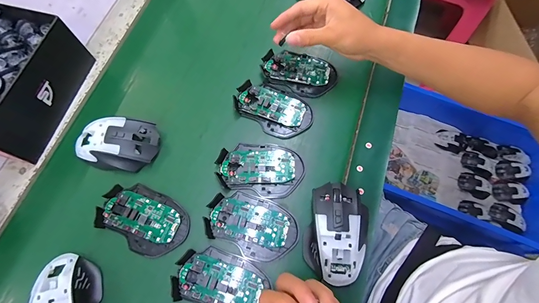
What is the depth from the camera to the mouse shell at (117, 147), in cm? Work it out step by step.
Edges: (76, 140), (160, 148)
Real size parallel to the image plane ≈ 11.5 cm
Size in the image = √((160 − 76)² + (148 − 140)²) = 84 px
Focal length ≈ 290 px
Distance = focal length × real size / size in the image = 290 × 11.5 / 84 = 39.7 cm
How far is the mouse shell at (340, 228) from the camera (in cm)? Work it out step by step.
Edges: (343, 184), (326, 283)
Real size parallel to the image plane ≈ 12.3 cm
Size in the image = √((343 − 326)² + (283 − 184)²) = 100 px
Distance = focal length × real size / size in the image = 290 × 12.3 / 100 = 35.7 cm
